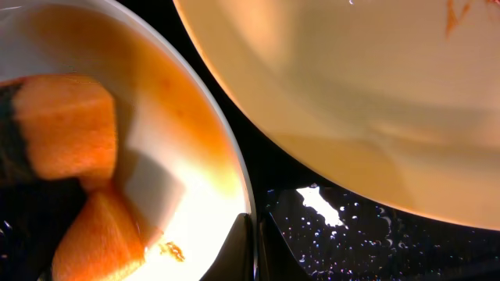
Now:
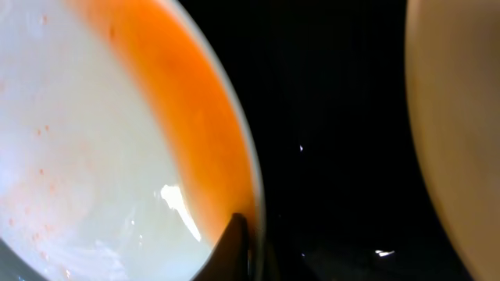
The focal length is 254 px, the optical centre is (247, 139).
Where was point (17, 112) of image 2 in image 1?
out of view
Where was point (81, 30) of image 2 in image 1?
out of view
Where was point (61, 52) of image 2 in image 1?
out of view
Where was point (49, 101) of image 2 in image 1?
out of view
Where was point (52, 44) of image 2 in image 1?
out of view
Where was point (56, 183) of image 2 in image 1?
out of view
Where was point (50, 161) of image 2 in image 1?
out of view
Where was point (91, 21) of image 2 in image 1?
out of view
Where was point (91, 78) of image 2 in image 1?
out of view
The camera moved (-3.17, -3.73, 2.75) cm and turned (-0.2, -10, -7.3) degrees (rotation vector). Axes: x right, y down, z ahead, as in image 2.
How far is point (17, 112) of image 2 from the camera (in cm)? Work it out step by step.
Match in image 1: out of view, so can't triangulate
Depth ≈ 12.4 cm
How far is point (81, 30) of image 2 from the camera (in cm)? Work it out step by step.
Match in image 1: out of view, so can't triangulate
Depth ≈ 10.7 cm
